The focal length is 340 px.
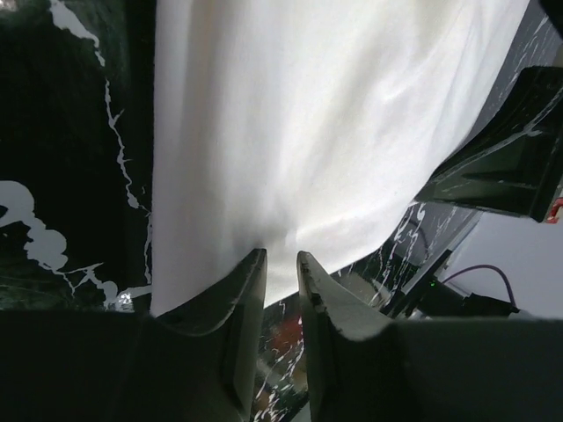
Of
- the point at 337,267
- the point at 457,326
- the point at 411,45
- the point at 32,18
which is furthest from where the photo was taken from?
the point at 337,267

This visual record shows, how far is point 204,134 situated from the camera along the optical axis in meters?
0.10

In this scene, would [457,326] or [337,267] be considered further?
[337,267]

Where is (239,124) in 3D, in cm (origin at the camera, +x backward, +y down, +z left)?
(-10.7, -2.8, 1.3)

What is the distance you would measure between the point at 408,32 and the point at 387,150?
0.06 meters

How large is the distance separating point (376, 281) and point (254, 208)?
26.3cm

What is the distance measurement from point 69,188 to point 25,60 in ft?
0.09

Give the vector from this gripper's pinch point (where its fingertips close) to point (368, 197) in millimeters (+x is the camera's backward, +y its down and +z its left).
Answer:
(-41, -29, -49)

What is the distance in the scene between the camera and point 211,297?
9.1 cm

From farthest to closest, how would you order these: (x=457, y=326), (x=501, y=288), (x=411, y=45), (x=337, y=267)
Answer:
(x=501, y=288) > (x=337, y=267) > (x=411, y=45) > (x=457, y=326)

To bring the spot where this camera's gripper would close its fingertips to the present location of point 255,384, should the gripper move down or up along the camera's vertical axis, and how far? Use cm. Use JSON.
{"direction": "down", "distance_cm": 10.3}

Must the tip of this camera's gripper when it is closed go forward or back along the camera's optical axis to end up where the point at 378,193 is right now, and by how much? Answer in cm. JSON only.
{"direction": "forward", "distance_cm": 4.7}

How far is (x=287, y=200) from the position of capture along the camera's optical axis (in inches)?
5.67

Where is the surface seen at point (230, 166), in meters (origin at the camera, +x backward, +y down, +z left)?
(-0.112, -0.016, 0.017)

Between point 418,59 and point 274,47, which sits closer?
point 274,47

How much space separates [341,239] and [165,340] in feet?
0.52

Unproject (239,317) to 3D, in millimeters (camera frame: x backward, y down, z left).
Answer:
(-88, 26, 11)

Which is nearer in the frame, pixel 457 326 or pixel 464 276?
pixel 457 326

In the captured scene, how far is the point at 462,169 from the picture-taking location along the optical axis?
250 millimetres

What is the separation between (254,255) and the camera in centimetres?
13.4

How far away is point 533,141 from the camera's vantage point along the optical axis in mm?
236

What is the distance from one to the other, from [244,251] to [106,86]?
0.263ft

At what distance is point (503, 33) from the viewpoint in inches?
8.82

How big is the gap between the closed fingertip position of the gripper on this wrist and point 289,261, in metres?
0.02

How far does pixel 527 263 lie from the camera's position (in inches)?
30.14

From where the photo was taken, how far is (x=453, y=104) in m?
0.21
